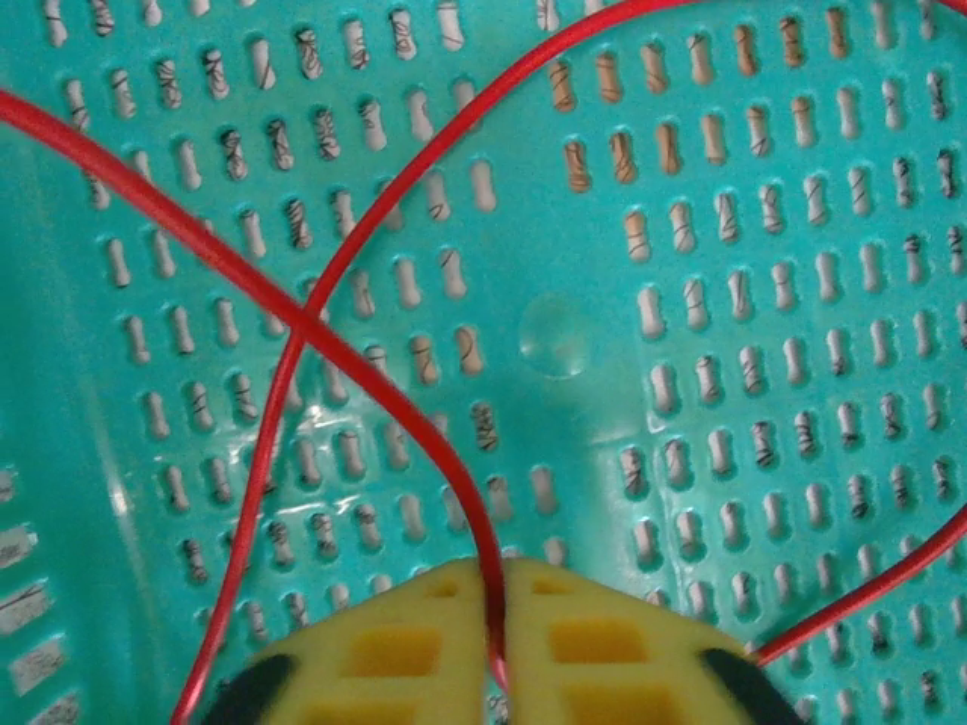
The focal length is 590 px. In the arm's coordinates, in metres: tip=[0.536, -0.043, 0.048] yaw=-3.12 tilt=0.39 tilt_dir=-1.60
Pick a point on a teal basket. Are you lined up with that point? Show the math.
Teal basket: at (670, 301)
Going straight down, the gripper lands at: (490, 532)
Gap right in the picture ≈ 0.035 m
Gap up in the picture ≈ 0.046 m
Picture right, in the arm's axes = (cos(yaw), sin(yaw)) = (cos(-3.12), sin(-3.12)) = (-1.000, -0.022)
Picture up, in the arm's axes = (-sin(yaw), cos(yaw)) = (0.022, -1.000)
Move = gap right × picture right + gap up × picture up = 0.035 × (-1.000, -0.022) + 0.046 × (0.022, -1.000) = (-0.034, -0.047) m
Goal = tip + move = (0.536, -0.043) + (-0.034, -0.047) = (0.502, -0.090) m
Length of the move = √((-0.034)² + (-0.047)²) = 0.058 m
Lined up (within 0.02 m)? 0.058 ≥ 0.02, so no
